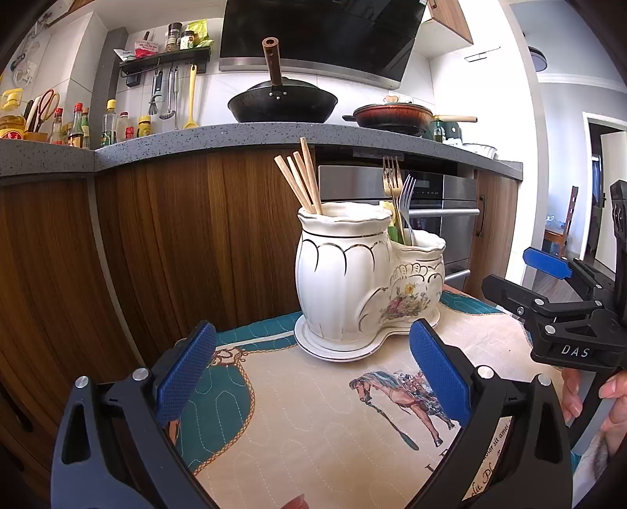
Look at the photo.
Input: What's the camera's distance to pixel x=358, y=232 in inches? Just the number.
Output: 7.2
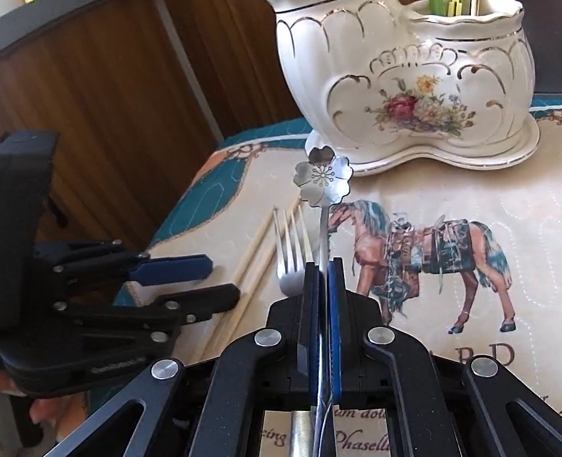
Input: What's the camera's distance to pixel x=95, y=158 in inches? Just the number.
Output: 17.2
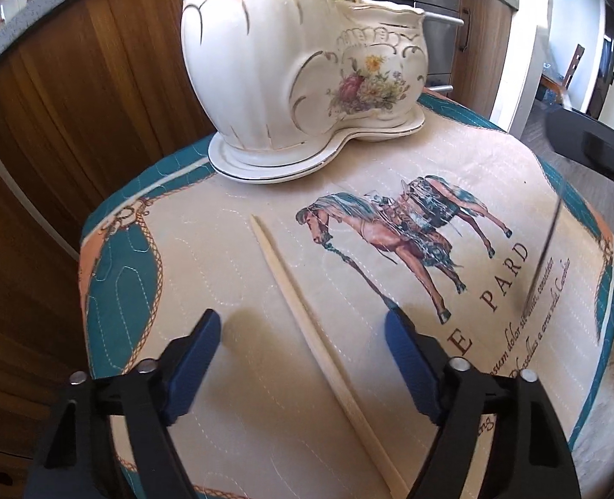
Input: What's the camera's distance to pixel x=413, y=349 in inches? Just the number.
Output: 3.3
